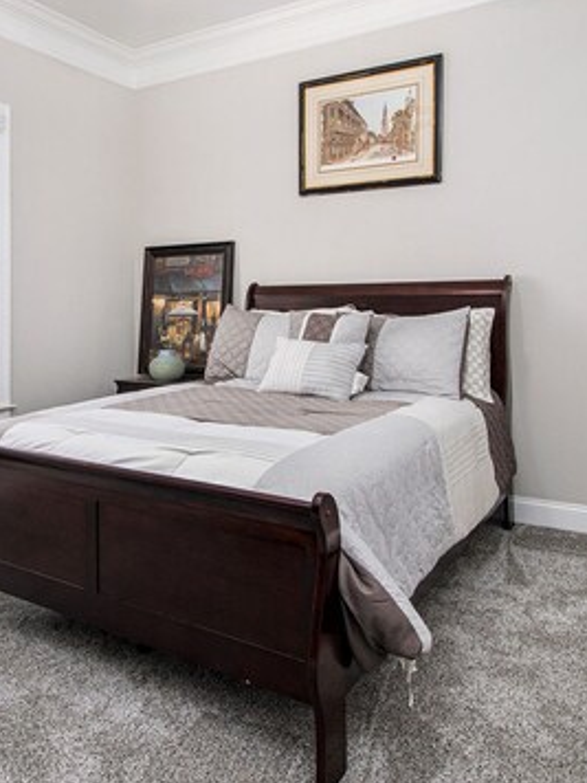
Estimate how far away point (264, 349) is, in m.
3.429
